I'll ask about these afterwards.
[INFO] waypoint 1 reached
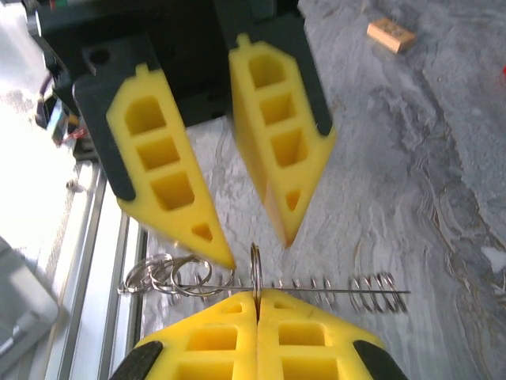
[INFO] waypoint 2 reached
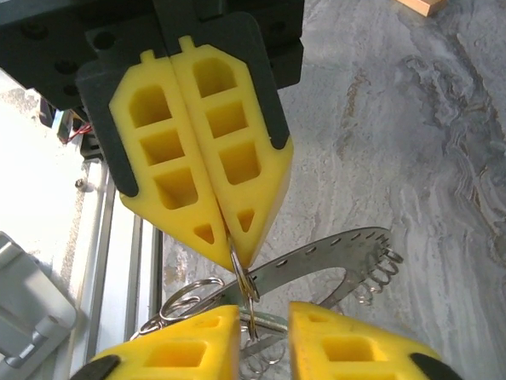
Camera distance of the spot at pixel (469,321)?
21.8 centimetres
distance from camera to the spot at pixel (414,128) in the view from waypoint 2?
30.8 centimetres
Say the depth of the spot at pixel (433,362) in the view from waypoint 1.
21.4 centimetres
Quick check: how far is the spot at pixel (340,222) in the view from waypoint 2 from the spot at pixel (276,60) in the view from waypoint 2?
16.6 centimetres
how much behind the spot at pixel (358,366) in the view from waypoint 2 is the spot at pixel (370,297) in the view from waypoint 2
17.6 centimetres
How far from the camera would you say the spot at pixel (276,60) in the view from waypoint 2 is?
13.8 centimetres
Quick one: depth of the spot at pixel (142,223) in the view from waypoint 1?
9.1 centimetres
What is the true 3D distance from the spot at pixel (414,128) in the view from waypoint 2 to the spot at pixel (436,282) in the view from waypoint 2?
14.5 centimetres
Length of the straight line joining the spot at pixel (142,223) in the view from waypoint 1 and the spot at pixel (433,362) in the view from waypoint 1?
22.9 centimetres
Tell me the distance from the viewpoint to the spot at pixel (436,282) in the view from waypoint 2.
23.4 centimetres
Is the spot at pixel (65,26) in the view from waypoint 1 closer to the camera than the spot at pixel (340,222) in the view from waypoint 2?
Yes
